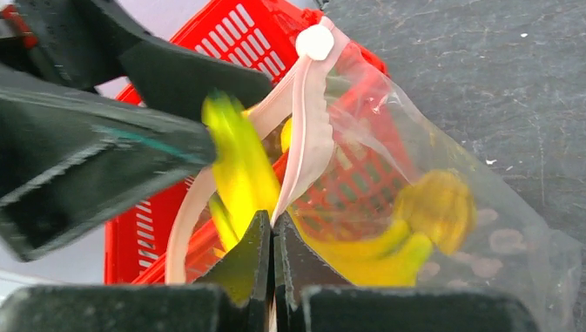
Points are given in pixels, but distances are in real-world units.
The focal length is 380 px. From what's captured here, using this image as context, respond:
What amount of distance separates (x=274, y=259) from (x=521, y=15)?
603mm

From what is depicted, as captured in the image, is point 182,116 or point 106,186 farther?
point 182,116

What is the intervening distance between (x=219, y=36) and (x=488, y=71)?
415 mm

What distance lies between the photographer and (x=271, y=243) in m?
0.109

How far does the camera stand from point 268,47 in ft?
2.288

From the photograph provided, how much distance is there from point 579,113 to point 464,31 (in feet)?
0.752

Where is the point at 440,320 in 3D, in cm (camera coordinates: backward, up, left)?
(-3.2, -1.3, -1.3)

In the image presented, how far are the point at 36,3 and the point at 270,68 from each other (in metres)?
0.531

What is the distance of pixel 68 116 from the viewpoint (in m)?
0.123

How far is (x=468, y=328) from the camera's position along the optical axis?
0.105 feet

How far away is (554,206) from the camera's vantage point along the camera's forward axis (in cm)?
38.9

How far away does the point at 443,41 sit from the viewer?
0.608 m

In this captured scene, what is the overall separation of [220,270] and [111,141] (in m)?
0.068

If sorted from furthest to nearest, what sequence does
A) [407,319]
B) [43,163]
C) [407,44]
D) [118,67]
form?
[407,44]
[118,67]
[43,163]
[407,319]

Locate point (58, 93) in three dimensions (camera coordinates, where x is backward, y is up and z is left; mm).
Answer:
(-121, 24, 78)

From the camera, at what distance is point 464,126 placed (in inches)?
19.71

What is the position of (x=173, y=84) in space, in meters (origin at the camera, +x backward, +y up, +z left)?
(-0.214, 0.046, 0.069)

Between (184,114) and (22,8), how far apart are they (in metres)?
0.091

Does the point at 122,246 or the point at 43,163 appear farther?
the point at 122,246

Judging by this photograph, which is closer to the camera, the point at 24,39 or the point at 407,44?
the point at 24,39

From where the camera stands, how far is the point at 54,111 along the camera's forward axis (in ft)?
0.403

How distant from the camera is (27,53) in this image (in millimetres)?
181

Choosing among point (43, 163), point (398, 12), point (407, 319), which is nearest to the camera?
point (407, 319)
